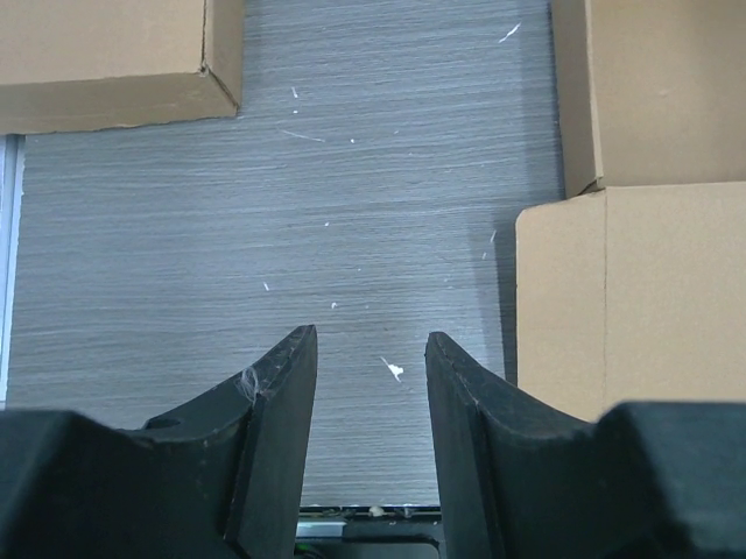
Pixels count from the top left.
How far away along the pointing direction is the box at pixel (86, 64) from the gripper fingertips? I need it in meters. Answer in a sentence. Along where the gripper points, the separation between its tips and the box at pixel (86, 64) is 0.251 m.
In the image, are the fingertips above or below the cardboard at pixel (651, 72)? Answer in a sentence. In the image, the fingertips are below the cardboard at pixel (651, 72).
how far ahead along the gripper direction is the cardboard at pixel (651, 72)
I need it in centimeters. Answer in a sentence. The remaining forward travel before the fingers are even with the cardboard at pixel (651, 72) is 27.7 cm.
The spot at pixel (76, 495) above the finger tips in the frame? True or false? False.
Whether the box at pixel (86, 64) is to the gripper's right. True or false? False.
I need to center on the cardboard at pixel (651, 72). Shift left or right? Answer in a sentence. The side of the gripper that the cardboard at pixel (651, 72) is on is the right.
